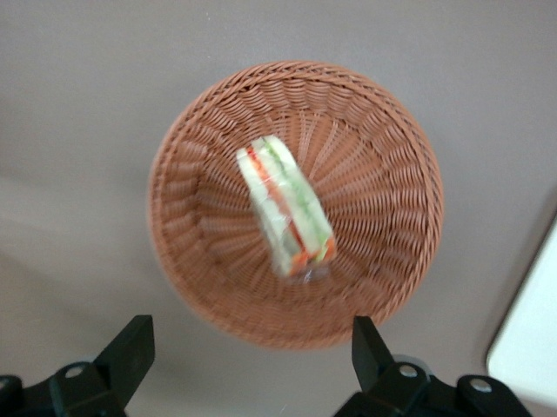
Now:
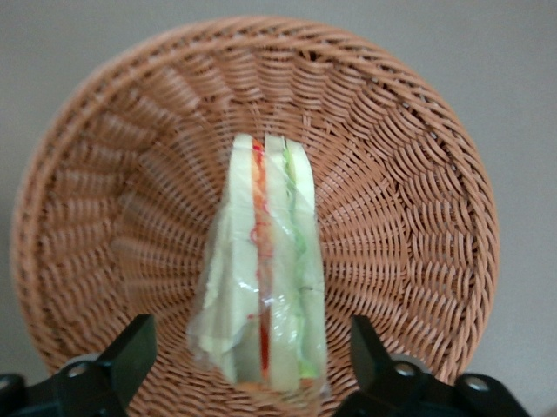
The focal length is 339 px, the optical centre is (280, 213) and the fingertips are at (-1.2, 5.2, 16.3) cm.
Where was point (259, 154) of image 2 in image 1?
[253, 154]
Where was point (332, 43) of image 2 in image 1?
[252, 76]
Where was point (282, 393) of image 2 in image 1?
[314, 256]
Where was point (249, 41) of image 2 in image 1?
[211, 103]
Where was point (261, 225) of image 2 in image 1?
[272, 189]
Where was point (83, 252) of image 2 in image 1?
[184, 234]
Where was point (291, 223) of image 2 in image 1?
[285, 179]
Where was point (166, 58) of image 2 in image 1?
[179, 138]
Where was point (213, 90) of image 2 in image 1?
[210, 137]
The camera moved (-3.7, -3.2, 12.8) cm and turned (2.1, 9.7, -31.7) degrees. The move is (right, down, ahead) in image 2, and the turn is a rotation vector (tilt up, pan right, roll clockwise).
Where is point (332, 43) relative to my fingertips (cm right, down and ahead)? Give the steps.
Match in image 1: (252, 76)
Lens distortion: small
Corrected for the turn = (252, 76) rotated by (-2.1, -9.7, 31.7) degrees = (270, 79)
Shift in x = 270 - 332 = -62 px
Pixels from centre = 270 - 280 = -10 px
Depth = (focal length * move right - pixels from centre * move ahead) / shift = (339 * (-3.7) - (-10) * 12.8) / (-62) = (-1254.3 - (-128)) / (-62) = -1126.3 / (-62) = 18.2 cm
Right of the camera = (x - centre x) * depth / focal length = (332 - 280) * 18.2 / 339 = 2.8 cm
Down from the camera = (y - centre y) * depth / focal length = (43 - 213) * 18.2 / 339 = -9.1 cm
Offset = (right, down, depth) - fingertips = (2.8, -9.1, 18.2) - (-1.2, 5.2, 16.3) = (4.0, -14.3, 1.9) cm
Is that point where the fingertips would close? no
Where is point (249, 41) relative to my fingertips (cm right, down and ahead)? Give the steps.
Match in image 1: (211, 103)
Lens distortion: small
Corrected for the turn = (211, 103) rotated by (-2.1, -9.7, 31.7) degrees = (221, 77)
Shift in y = 77 - 41 = 36 px
Pixels from centre = 77 - 213 = -136 px
Depth = (focal length * move down - pixels from centre * move ahead) / shift = (339 * (-3.2) - (-136) * 12.8) / 36 = (-1084.8 - (-1740.8)) / 36 = 656 / 36 = 18.2 cm
Right of the camera = (x - centre x) * depth / focal length = (249 - 280) * 18.2 / 339 = -1.7 cm
Down from the camera = (y - centre y) * depth / focal length = (41 - 213) * 18.2 / 339 = -9.2 cm
Offset = (right, down, depth) - fingertips = (-1.7, -9.2, 18.2) - (-1.2, 5.2, 16.3) = (-0.5, -14.4, 1.9) cm
Is that point where the fingertips would close? no
